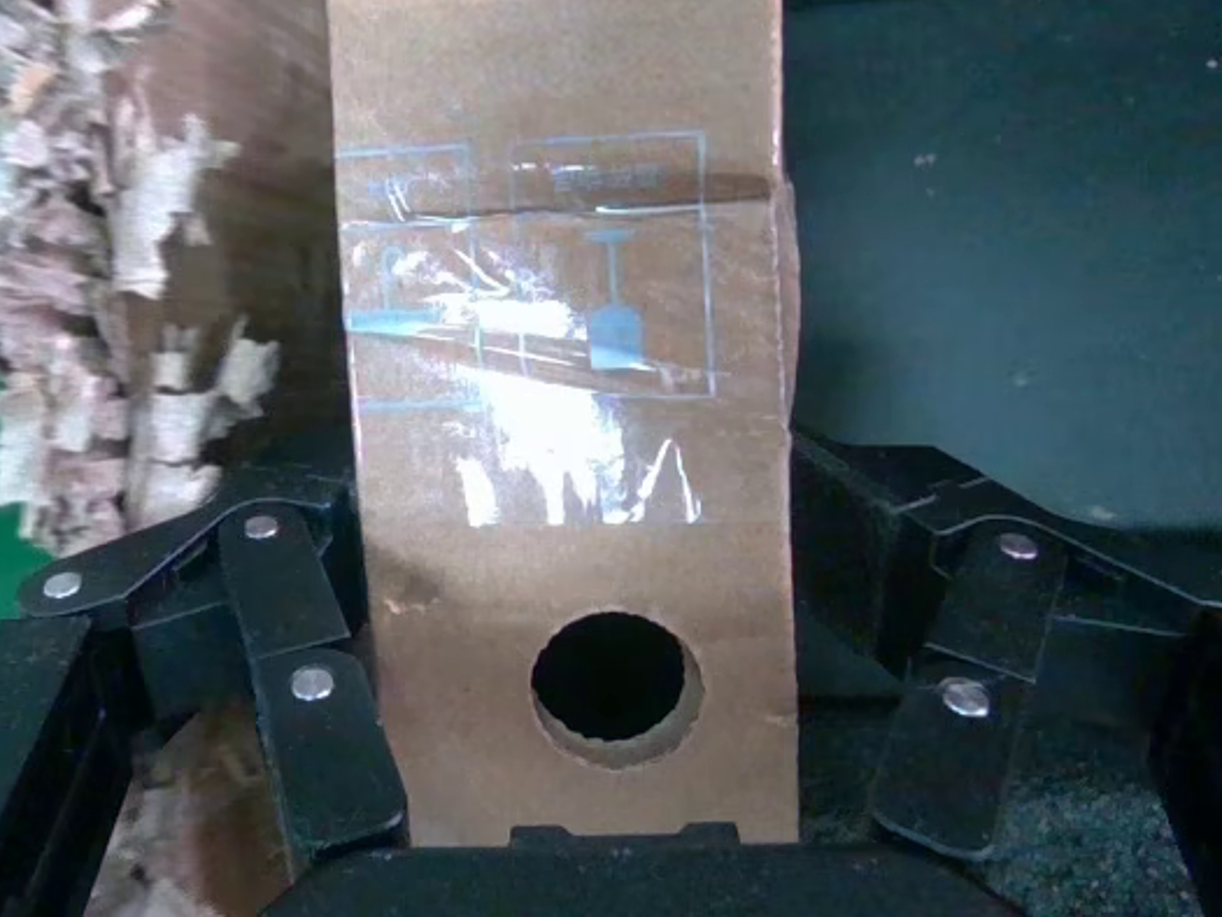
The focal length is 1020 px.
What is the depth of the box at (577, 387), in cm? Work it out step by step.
Actual span ≈ 5.6 cm
Opposite edges: (352, 401), (793, 374)
Span in pixels = √((793 − 352)² + (401 − 374)²) = 442 px
Depth = focal length × actual span ÷ span in pixels = 1020 × 5.6 ÷ 442 = 12.9 cm
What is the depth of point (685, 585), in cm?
12.8
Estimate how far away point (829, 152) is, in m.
0.314
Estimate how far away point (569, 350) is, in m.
0.127
